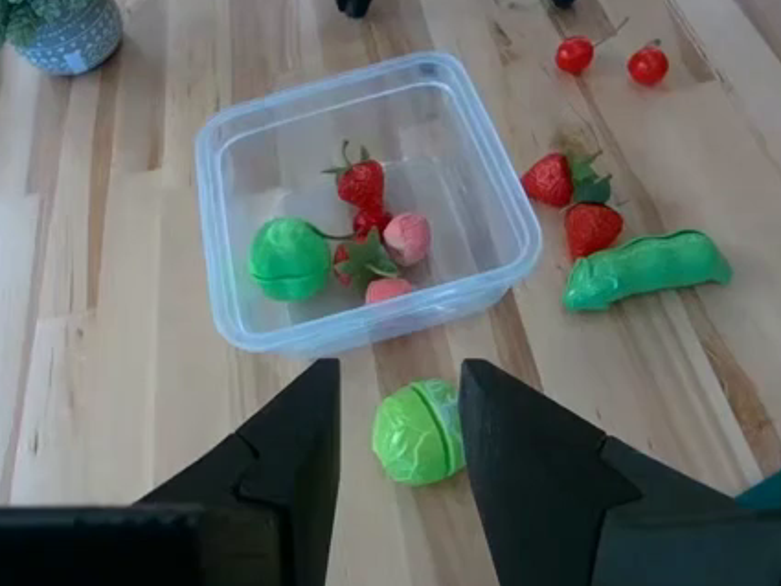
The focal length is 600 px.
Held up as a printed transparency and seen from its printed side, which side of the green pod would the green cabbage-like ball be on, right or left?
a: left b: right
a
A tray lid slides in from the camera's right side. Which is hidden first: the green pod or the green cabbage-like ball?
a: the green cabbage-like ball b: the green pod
b
